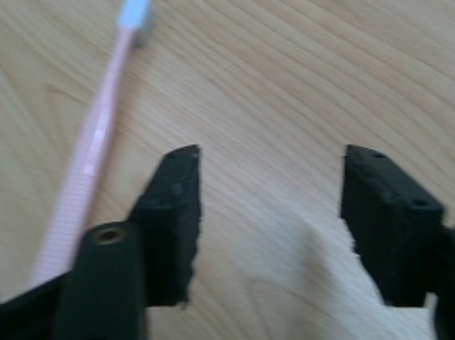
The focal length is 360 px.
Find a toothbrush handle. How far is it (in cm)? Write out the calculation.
Location: (86, 160)
Edge pixels: (79, 134), (109, 144)
Apparent size = sqrt((109 - 79)^2 + (144 - 134)^2) = 32 px
Physical size: about 1.3 cm
Distance = focal length * physical size / apparent size = 360 * 1.3 / 32 = 14.6 cm
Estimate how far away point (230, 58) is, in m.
0.176
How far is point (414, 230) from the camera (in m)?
0.071
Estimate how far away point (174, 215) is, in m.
0.073
